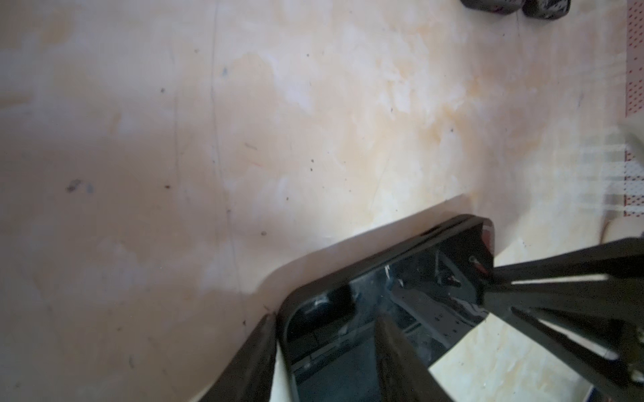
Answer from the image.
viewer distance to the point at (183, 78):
3.1 in
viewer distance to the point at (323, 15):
4.0 in
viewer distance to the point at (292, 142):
3.9 in
